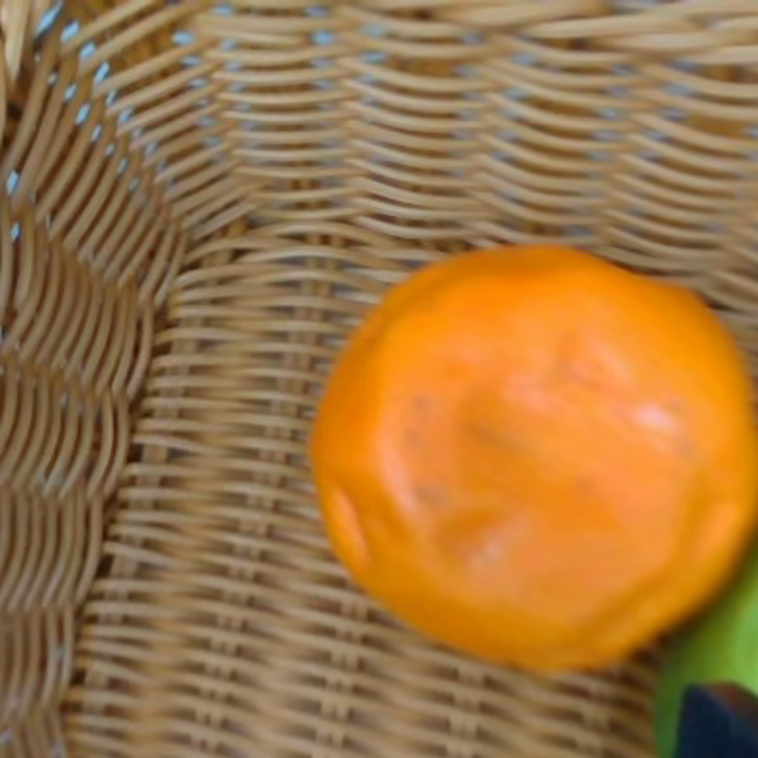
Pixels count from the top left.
To hold on to the orange fruit at (535, 457) for as long as possible while panning, which way should the camera go, right or left?
Right.
For the slowest grab of the orange fruit at (535, 457), should the gripper parked at the left or right edge of the picture be used?
Left.
